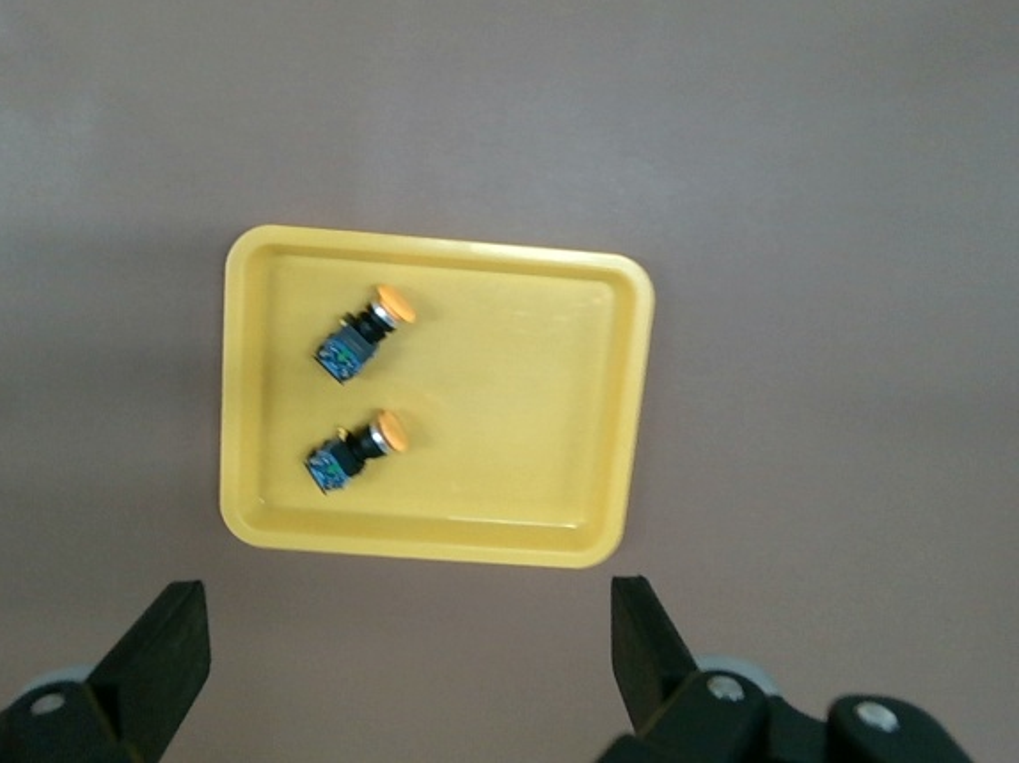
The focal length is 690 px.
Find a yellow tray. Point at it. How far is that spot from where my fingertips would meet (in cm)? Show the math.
Where the fingertips would meet: at (409, 590), depth ≈ 16.4 cm
Yellow tray: at (512, 382), depth ≈ 57.5 cm
Forward = object depth - fingertip depth = 57.5 - 16.4 = 41.1 cm
Right of the fingertips ≈ 5.8 cm
Down from the fingertips ≈ -2.4 cm
Distance = √(forward² + right² + down²) = √(41.1² + 5.8² + (-2.4)²) = 41.6 cm
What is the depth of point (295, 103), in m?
0.53
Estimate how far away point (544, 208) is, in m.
0.55
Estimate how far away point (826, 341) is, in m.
0.57
